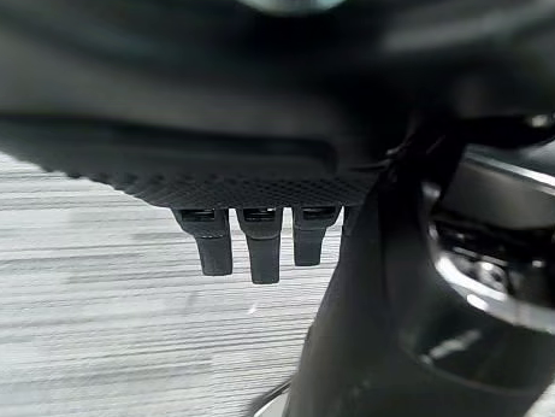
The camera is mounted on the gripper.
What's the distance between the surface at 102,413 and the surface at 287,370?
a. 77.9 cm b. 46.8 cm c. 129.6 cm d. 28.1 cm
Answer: d
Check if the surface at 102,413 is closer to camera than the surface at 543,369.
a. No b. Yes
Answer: a
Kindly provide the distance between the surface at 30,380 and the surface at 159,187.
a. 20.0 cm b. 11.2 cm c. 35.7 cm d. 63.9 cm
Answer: d
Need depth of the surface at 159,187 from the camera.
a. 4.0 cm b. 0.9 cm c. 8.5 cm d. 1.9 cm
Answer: c
